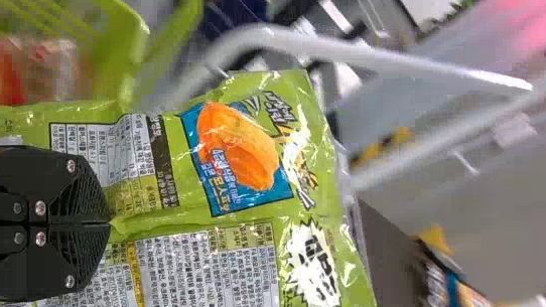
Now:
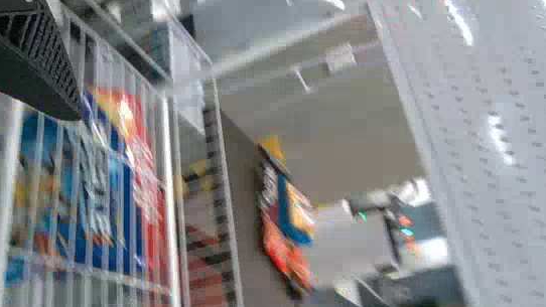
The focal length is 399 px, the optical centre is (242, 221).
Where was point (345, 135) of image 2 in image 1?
[532, 220]
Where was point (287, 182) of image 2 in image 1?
[459, 283]
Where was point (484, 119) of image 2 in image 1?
out of view
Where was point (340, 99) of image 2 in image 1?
[520, 178]
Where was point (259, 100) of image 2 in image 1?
[414, 189]
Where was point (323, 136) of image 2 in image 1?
[502, 223]
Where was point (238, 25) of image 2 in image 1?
[383, 114]
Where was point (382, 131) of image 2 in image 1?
out of view
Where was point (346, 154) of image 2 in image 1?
[536, 242]
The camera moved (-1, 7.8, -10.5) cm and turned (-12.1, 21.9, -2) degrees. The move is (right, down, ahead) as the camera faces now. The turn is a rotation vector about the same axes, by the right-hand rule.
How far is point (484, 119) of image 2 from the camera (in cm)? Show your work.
Match in image 1: out of view, so can't triangulate
Depth by eye: about 42.2 cm
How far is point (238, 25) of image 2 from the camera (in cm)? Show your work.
Match in image 1: (383, 114)
Lens distortion: small
Without the rotation = (383, 114) rotated by (12.1, -21.9, 2) degrees = (234, 29)
Disparity in x = 234 - 238 = -4 px, too small to triangulate
Depth by eye: about 212.7 cm
